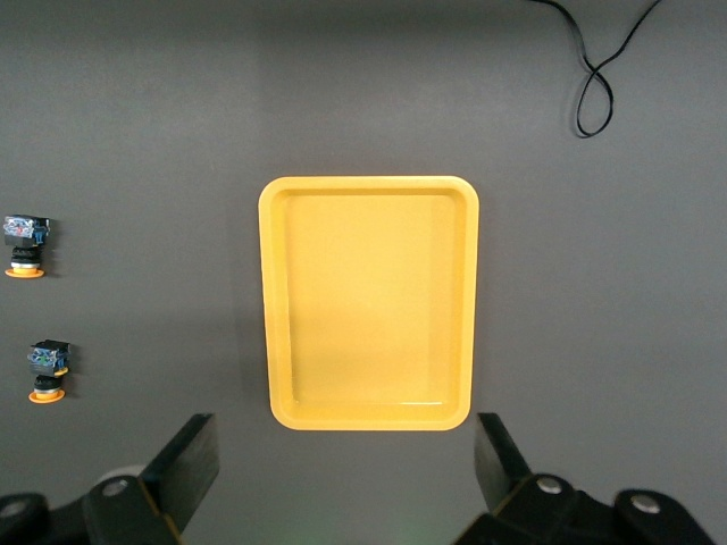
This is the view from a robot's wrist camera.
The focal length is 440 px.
1. Please report the distance between the lens and the yellow tray at <369, 300>. Answer in m. A rough figure will do.
Close to 0.58 metres.
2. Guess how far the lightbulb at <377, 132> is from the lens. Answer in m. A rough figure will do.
I can't spot any lightbulb.
3. Please tell me the depth of the spot at <406, 128> as seen from the camera. Answer in m. A rough figure will do.
The depth is 0.53 metres.
4. I need the actual distance from the spot at <168, 41> to the spot at <347, 64>, not the on-screen one. Answer in m. A rough figure will do.
Best guess: 0.22 metres.
